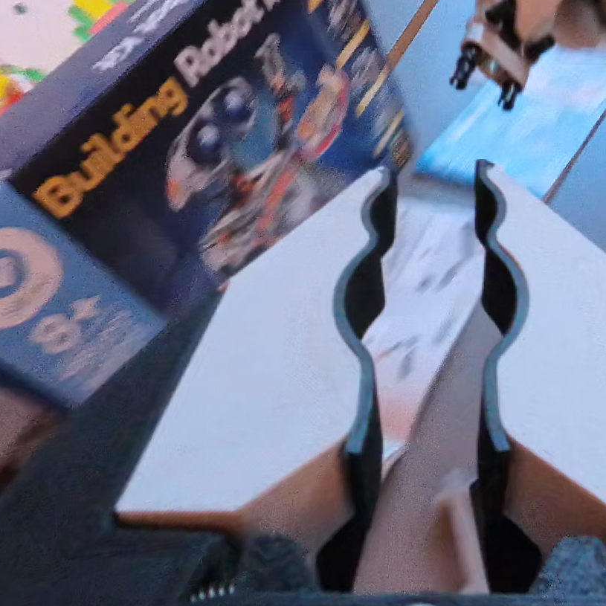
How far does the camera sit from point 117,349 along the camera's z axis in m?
0.357

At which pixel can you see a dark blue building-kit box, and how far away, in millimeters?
[159, 130], 330 millimeters

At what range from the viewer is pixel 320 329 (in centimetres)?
9.0

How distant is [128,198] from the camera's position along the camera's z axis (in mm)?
331

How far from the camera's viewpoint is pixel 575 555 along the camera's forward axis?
5.8cm
